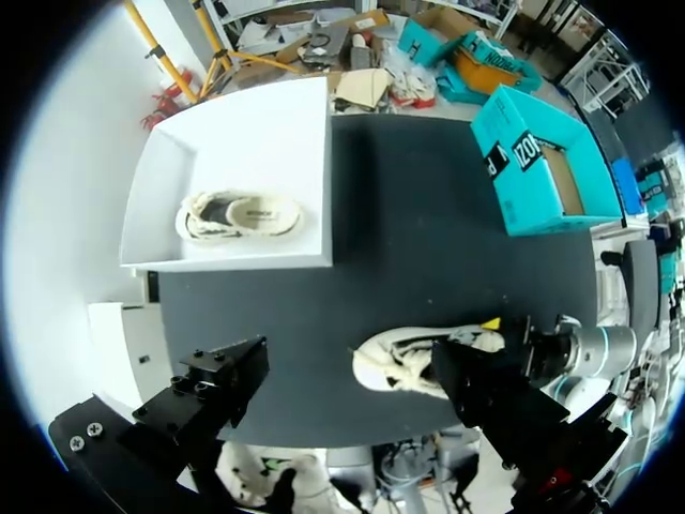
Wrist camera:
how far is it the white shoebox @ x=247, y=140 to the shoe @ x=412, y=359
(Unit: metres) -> I'd say 0.522 m.
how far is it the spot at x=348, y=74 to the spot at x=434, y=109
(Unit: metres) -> I'd say 0.650 m.
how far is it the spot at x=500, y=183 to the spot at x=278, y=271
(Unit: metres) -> I'd say 0.473 m.
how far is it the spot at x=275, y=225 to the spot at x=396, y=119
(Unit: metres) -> I'd say 0.341 m.
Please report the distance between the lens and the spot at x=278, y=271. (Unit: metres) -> 0.379 m or so.
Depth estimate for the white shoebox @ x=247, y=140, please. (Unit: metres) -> About 0.408 m.
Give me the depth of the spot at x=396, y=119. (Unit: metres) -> About 0.414 m.
